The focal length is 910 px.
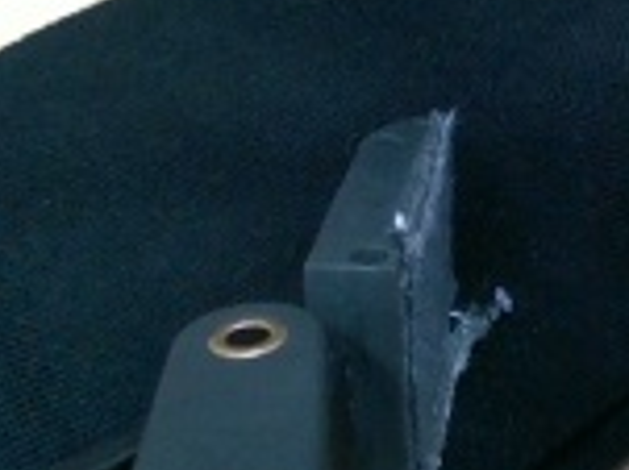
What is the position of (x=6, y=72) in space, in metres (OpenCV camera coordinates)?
(-0.035, -0.019, 0.114)

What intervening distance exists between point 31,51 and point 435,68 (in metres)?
0.048

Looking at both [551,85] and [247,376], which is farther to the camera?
[551,85]

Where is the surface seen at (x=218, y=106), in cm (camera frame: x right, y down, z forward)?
(-1.0, -1.5, 10.8)

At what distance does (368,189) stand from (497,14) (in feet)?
0.139

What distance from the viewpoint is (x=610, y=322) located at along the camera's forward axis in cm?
9.0

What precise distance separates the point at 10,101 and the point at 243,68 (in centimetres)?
2.6

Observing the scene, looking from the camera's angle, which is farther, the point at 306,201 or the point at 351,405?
the point at 306,201

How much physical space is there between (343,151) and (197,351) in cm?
3.9

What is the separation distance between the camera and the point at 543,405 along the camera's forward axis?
8.8 cm

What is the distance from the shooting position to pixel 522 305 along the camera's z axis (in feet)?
0.305

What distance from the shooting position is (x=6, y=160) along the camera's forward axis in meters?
0.108

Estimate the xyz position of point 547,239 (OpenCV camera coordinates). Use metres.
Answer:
(0.025, 0.001, 0.095)

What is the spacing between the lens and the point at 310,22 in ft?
0.380

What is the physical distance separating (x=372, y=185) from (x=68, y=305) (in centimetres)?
3.6

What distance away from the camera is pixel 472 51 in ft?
0.356

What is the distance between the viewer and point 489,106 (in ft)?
0.335

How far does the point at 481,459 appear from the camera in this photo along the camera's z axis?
87 mm

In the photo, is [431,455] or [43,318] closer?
[431,455]

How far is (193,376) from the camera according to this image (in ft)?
0.224
